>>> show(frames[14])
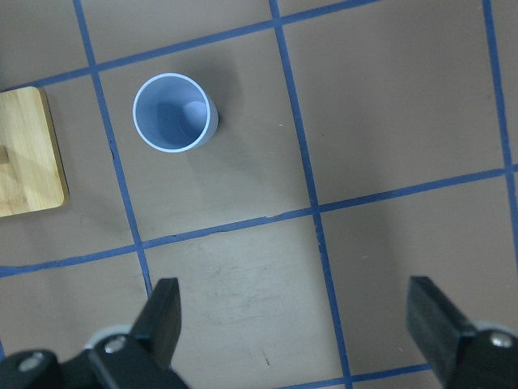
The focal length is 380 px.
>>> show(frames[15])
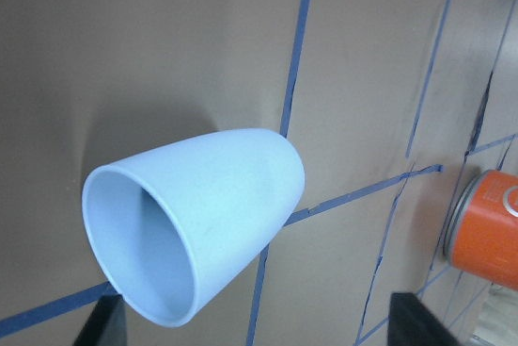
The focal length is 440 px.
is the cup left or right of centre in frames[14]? left
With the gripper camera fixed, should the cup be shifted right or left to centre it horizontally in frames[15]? right
